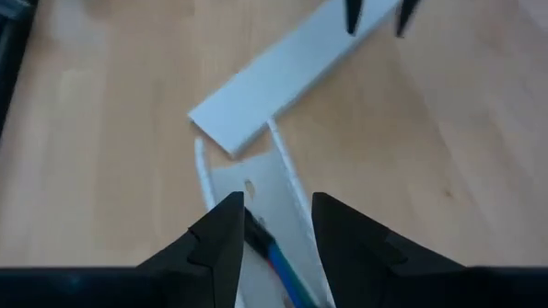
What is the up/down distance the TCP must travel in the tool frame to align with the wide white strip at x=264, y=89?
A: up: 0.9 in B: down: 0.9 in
A: up: 0.9 in
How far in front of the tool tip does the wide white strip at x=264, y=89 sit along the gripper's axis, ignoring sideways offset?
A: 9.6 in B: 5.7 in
B: 5.7 in
